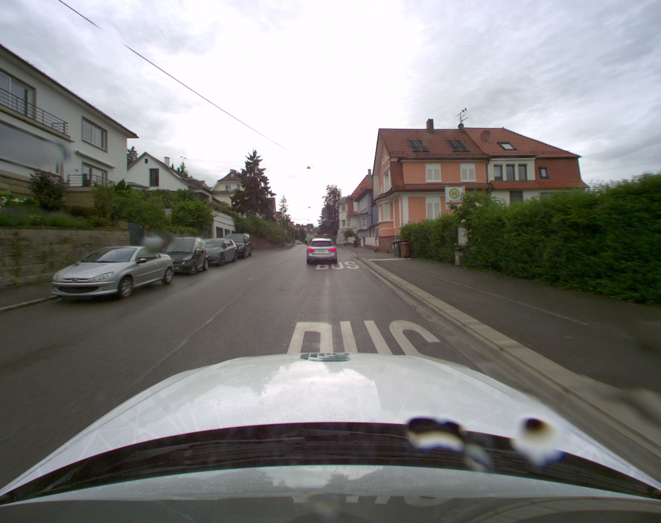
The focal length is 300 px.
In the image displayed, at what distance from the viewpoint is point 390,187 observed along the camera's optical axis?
31.0m

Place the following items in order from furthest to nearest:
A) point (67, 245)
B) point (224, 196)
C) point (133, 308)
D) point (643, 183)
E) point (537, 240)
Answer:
point (224, 196), point (67, 245), point (537, 240), point (133, 308), point (643, 183)

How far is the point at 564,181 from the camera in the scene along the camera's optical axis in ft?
93.8

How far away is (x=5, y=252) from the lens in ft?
29.4

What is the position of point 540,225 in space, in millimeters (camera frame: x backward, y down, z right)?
(-7972, -942, 5424)

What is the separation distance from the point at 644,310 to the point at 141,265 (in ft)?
37.5

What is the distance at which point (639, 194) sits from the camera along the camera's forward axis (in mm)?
5582

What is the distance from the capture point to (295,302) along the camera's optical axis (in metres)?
7.35

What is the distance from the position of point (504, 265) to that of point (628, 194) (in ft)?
13.7

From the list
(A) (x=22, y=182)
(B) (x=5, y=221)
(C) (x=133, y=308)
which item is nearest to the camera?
(C) (x=133, y=308)

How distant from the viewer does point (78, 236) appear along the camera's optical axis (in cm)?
1191

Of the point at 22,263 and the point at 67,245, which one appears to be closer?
the point at 22,263

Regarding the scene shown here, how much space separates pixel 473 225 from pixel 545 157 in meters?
24.9

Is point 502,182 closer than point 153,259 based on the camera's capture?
No

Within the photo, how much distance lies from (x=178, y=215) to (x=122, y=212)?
7.01 meters

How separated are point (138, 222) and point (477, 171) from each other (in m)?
28.0

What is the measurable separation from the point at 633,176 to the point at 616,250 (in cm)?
144

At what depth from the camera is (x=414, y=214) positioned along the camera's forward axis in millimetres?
28080

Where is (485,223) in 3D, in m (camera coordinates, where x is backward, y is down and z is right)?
(-10.50, -1.30, 5.29)

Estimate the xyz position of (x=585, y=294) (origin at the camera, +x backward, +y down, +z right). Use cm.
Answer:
(-670, 67, 541)

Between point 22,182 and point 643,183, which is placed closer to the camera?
point 643,183

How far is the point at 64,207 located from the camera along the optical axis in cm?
1375

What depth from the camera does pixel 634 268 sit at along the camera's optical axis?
19.4ft
